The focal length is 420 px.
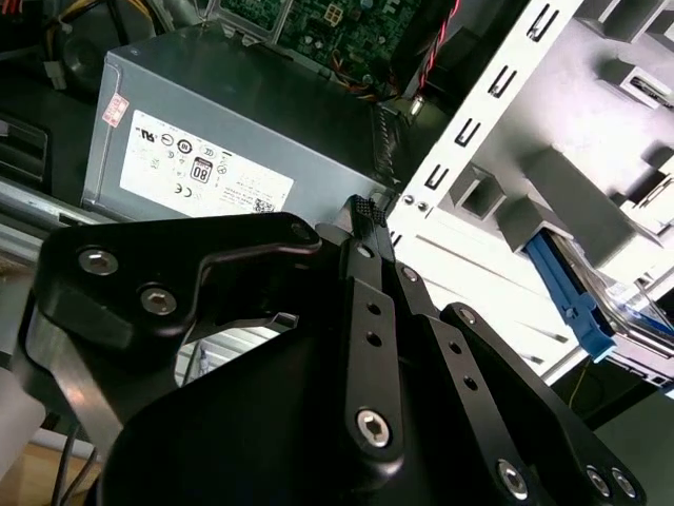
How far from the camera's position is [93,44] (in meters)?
0.310

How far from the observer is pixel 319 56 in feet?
0.973

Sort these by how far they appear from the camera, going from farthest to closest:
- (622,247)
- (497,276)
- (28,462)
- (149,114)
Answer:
(28,462) > (497,276) > (622,247) > (149,114)

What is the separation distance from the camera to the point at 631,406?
67.58 inches

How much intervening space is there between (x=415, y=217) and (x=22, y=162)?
0.193 m

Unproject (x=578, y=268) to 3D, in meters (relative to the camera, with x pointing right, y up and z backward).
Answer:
(0.178, -0.013, -0.303)

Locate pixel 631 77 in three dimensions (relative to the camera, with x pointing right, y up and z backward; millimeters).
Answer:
(205, 120, -285)

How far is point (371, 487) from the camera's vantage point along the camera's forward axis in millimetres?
60

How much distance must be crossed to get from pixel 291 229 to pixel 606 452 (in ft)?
0.289

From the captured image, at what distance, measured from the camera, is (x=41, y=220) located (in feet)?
0.684

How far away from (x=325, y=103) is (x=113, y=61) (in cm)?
12.2

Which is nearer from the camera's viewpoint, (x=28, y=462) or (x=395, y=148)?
(x=395, y=148)

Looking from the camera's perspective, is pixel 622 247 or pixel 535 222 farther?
pixel 535 222

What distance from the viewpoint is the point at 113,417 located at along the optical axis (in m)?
0.063

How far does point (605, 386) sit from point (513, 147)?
1757 millimetres

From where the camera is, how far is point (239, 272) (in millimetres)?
98

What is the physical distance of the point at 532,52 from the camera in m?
0.150

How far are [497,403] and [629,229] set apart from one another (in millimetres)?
181

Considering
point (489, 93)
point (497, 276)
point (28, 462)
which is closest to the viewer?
point (489, 93)

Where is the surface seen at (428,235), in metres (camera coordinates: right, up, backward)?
(0.088, 0.015, -0.399)

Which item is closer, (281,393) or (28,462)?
(281,393)

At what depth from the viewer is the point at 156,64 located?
0.602 feet

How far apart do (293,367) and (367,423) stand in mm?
20
